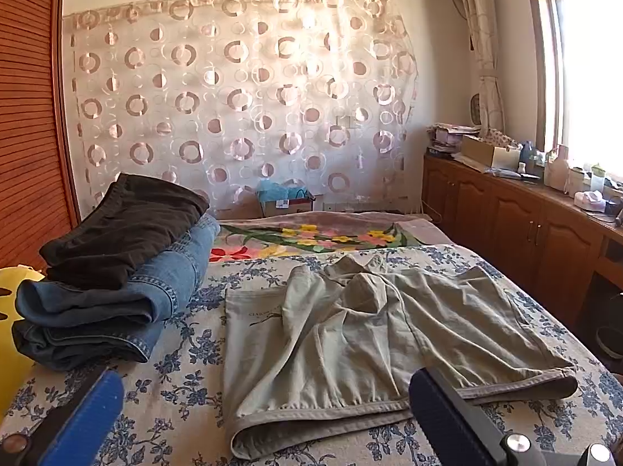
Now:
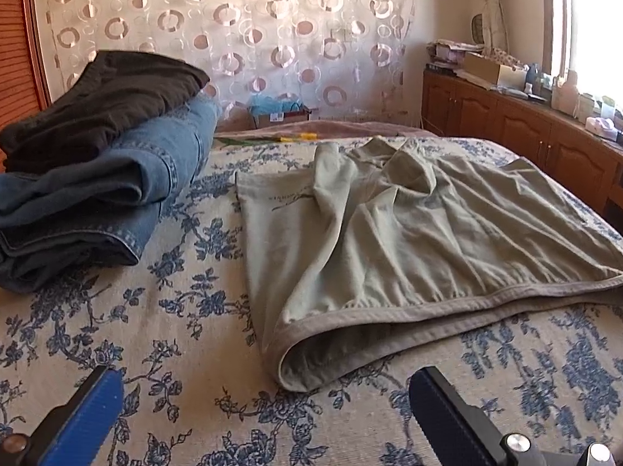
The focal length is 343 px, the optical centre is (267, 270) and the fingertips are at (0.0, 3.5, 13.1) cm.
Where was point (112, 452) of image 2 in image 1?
out of view
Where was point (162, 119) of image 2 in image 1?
[168, 253]
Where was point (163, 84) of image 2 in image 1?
[170, 219]
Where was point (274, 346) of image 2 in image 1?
[228, 430]
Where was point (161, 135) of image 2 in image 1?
[166, 270]
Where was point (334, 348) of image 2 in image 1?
[272, 433]
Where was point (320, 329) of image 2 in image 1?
[258, 423]
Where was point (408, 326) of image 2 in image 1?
[327, 422]
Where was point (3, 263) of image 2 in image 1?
[46, 349]
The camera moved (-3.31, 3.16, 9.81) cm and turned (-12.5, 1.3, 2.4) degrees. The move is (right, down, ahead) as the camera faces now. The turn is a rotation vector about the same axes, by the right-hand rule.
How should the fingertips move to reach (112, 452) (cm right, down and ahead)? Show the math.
Match in image 1: out of view, so can't triangulate
Depth by eye ≈ 13.9 cm
Right of the camera ≈ -7.6 cm
Down from the camera ≈ 9.0 cm
Offset = (right, down, depth) - fingertips = (-7.6, 9.0, 13.9) - (0.0, 3.5, 13.1) = (-7.6, 5.5, 0.8) cm
Is that point where the fingertips would close? no
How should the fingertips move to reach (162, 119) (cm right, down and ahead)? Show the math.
Match in image 1: (168, 253)
Lens distortion: too large to triangulate
Depth by eye ≈ 24.8 cm
Right of the camera ≈ -8.5 cm
Down from the camera ≈ -12.2 cm
Offset = (right, down, depth) - fingertips = (-8.5, -12.2, 24.8) - (0.0, 3.5, 13.1) = (-8.5, -15.7, 11.7) cm
Is that point where the fingertips would close? no
